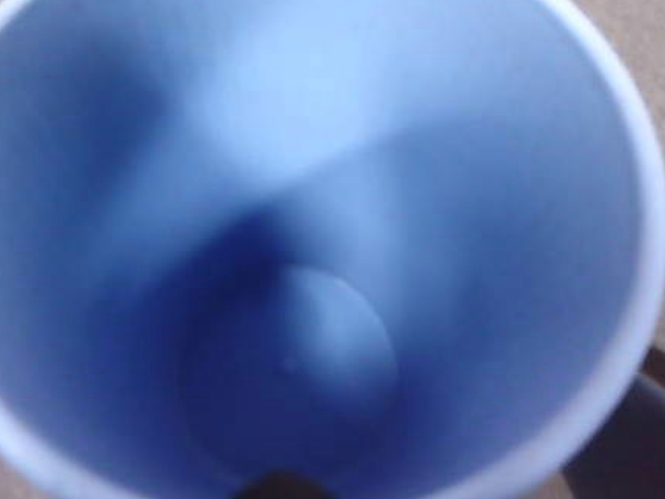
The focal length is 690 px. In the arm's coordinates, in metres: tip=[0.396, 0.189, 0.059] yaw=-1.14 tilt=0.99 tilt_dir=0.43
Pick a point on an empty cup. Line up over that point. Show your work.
Empty cup: pixel (277, 194)
Going straight down, the gripper lands at: (269, 344)
Error right in the image ~ 0.001 m
Error up in the image ~ 0.022 m
Image right, in the arm's axes = (cos(yaw), sin(yaw)) = (cos(-1.14), sin(-1.14)) = (0.418, -0.909)
Image up, in the arm's axes = (-sin(yaw), cos(yaw)) = (0.909, 0.418)
Move = error right * image right + error up * image up = 0.001 * (0.418, -0.909) + 0.022 * (0.909, 0.418) = (0.020, 0.008) m
Goal = tip + move = (0.396, 0.189) + (0.020, 0.008) = (0.416, 0.197) m
Length of the move = sqrt(0.020**2 + 0.008**2) = 0.022 m
Lined up before moving (within 0.02 m)? 0.022 >= 0.02, so no
